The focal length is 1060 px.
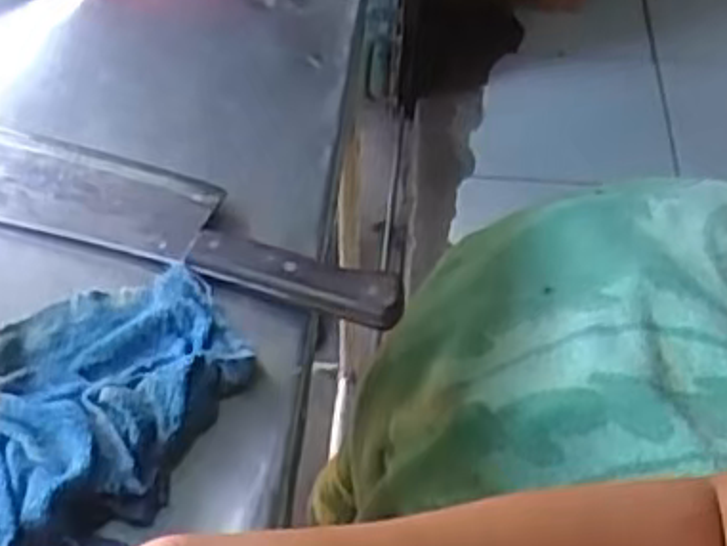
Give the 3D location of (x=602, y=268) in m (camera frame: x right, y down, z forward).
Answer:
(0.177, -0.004, 0.789)

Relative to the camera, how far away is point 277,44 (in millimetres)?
893

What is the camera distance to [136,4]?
0.928 m

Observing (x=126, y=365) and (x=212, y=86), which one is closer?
(x=126, y=365)

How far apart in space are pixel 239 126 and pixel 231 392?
0.851ft

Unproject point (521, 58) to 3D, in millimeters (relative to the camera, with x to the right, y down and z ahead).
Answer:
(315, -427, 2114)

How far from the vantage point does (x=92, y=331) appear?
2.076 feet

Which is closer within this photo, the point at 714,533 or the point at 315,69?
the point at 714,533

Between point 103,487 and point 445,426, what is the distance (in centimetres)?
25.1

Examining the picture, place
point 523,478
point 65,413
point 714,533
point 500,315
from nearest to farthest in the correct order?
1. point 714,533
2. point 65,413
3. point 523,478
4. point 500,315

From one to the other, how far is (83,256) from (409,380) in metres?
0.255

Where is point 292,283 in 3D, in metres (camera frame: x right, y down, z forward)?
(-0.043, 0.006, 0.642)

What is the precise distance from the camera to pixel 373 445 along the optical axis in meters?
0.773

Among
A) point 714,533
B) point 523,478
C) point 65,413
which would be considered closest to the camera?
point 714,533

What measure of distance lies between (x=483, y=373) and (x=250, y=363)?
0.210 m

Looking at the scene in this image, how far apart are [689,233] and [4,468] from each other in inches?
21.17

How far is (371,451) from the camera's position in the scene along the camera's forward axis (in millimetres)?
772

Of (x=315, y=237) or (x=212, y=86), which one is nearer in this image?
(x=315, y=237)

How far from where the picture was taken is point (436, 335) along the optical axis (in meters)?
0.803

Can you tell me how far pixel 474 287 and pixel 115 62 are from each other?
1.099ft

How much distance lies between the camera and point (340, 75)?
2.759ft

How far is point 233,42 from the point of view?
0.866m

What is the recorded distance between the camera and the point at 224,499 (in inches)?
22.14
